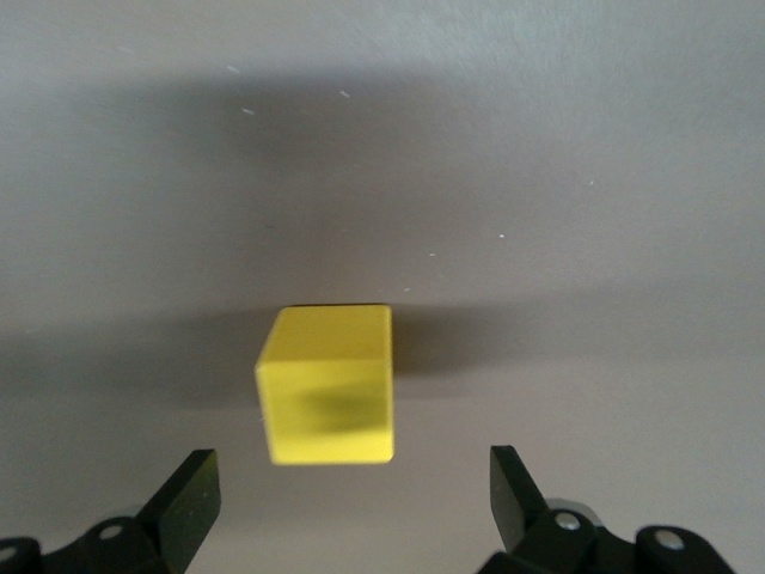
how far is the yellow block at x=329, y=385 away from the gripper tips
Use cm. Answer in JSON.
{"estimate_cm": 3.1}

